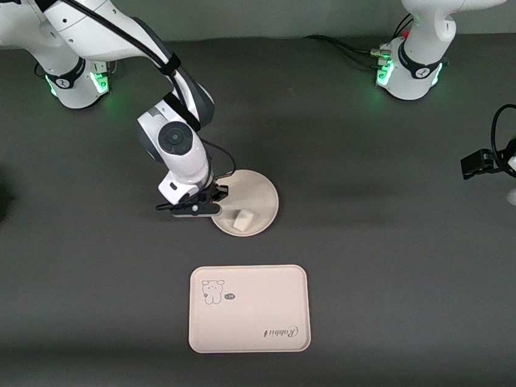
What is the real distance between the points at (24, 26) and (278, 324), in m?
0.955
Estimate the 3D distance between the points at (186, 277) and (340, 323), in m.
0.413
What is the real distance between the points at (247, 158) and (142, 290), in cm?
48.0
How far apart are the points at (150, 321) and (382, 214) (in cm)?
68.5
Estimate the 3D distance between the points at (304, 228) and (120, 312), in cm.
53.8
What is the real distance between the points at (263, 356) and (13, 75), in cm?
119.5
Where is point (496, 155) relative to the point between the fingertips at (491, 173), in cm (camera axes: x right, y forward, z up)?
-5.4, -9.5, 1.7
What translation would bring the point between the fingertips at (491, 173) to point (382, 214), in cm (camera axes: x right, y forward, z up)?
-6.2, 36.9, -7.0
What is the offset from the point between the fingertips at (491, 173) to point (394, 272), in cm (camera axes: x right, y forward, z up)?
-5.3, 30.8, -22.0
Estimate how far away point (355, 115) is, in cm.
121.6
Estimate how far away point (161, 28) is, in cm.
131.5
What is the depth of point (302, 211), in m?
1.116
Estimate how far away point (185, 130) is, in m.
0.762
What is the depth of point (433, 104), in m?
1.216
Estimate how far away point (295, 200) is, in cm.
112.8
